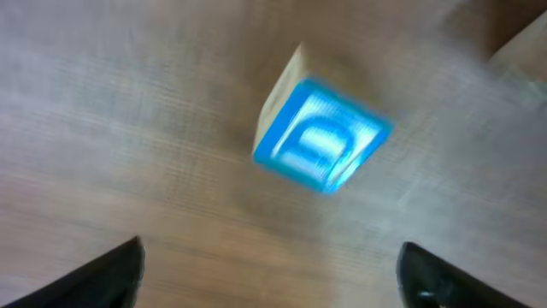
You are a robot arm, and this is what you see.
**At what distance from the camera does the blue-print cube @ (321, 136) appear? Measure in cm.**
approximately 7.7 cm

**At what distance from the camera does the spot at (483, 150) appear? Measure in cm.**
approximately 11.1 cm

**At what distance from the camera does the spot at (283, 54) appear? Measure in cm.**
approximately 9.4 cm

**At what distance from the camera does the spot at (79, 285) appear? Measure in cm.**
approximately 6.4 cm

